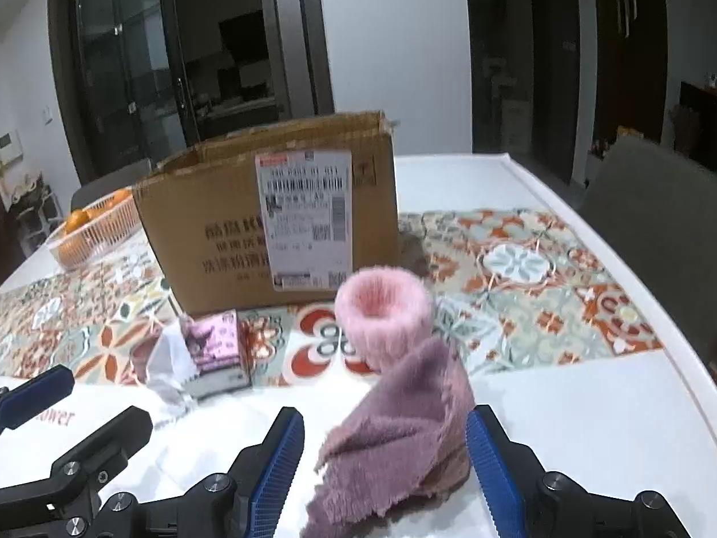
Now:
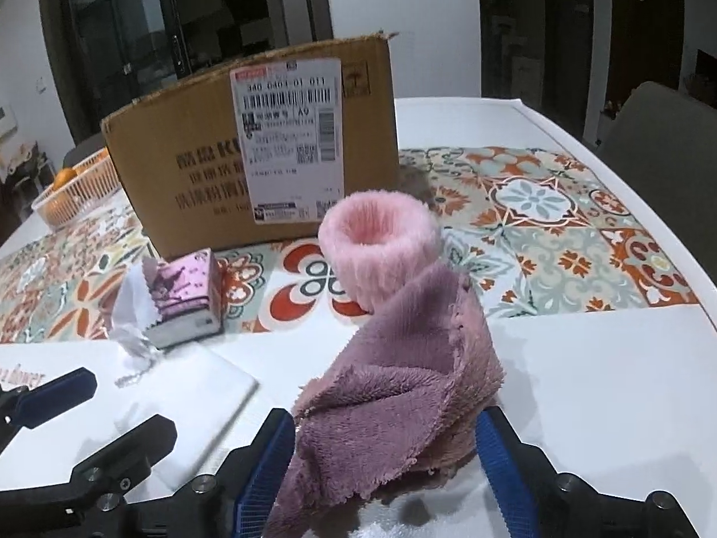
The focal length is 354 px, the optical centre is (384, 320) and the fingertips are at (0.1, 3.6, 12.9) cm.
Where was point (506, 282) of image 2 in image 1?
[489, 342]
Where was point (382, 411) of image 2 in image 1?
[392, 450]
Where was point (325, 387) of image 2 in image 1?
[349, 433]
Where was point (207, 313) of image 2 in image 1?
[239, 370]
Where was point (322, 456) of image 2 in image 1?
[348, 484]
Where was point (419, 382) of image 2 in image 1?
[420, 428]
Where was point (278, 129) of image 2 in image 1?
[297, 211]
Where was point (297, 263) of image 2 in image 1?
[312, 326]
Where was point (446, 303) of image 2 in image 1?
[439, 369]
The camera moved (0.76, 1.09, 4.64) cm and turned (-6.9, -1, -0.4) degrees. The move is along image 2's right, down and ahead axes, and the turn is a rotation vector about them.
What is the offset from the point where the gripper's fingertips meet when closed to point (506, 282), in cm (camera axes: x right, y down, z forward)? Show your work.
Same point in image 1: (489, 342)
Lens distortion: too large to triangulate
Depth by eye: about 22.4 cm
Right of the camera: about 8.1 cm
Down from the camera: about -2.5 cm
From the fingertips = (right, down, depth) - fingertips = (8.1, -2.5, 22.4) - (0.1, 3.6, 12.9) = (8.0, -6.1, 9.5) cm
Is that point where the fingertips would close? no
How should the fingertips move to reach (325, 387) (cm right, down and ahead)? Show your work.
Same point in image 1: (349, 433)
Lens distortion: small
With the camera's turn undone = (349, 433) rotated by (6.9, 1, 0.4) degrees = (356, 387)
Parallax in x = 356 - 325 = 31 px
Pixels from centre = 356 - 384 = -28 px
Depth = (focal length * move right - pixels from centre * move ahead) / parallax = (354 * 0.76 - (-28) * 4.64) / 31 = (269.04 - (-129.92)) / 31 = 398.96 / 31 = 12.9 cm
Right of the camera = (x - centre x) * depth / focal length = (325 - 384) * 12.9 / 354 = -2.1 cm
Down from the camera = (y - centre y) * depth / focal length = (387 - 320) * 12.9 / 354 = 2.4 cm
From the fingertips = (right, down, depth) - fingertips = (-2.1, 2.4, 12.9) - (0.1, 3.6, 12.9) = (-2.2, -1.2, 0.0) cm
Is that point where the fingertips would close? maybe
